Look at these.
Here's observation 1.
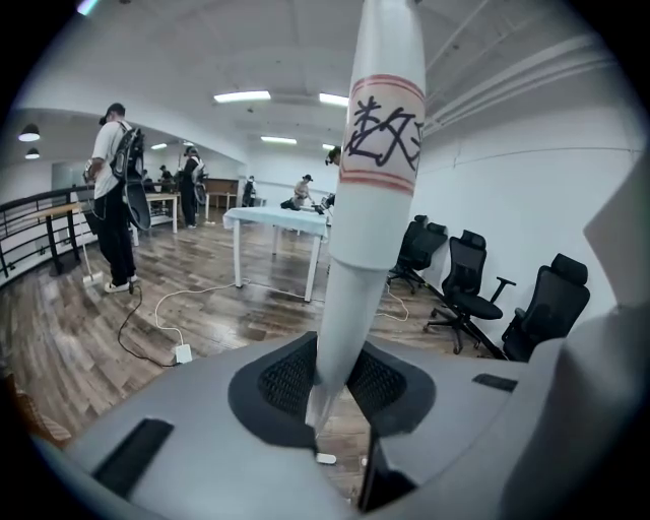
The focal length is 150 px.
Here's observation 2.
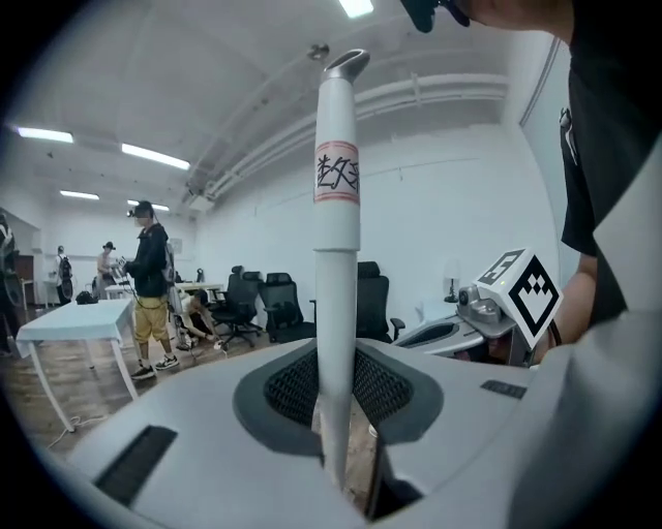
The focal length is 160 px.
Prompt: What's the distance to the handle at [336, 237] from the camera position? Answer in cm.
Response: 7 cm

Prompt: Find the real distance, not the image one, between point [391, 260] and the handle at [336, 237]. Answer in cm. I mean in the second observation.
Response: 157 cm

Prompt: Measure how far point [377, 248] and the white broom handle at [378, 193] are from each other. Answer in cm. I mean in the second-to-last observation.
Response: 2 cm

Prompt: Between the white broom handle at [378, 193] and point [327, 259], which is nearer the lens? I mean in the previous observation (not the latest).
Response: The white broom handle at [378, 193]

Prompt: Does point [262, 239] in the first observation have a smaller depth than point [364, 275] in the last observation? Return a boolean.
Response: False

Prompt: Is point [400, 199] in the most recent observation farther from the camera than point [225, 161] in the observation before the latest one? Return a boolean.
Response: False

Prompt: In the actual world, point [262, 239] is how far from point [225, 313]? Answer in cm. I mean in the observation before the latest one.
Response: 223 cm

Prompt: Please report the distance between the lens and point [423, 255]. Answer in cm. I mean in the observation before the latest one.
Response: 197 cm

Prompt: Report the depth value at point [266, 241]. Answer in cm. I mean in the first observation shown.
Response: 297 cm

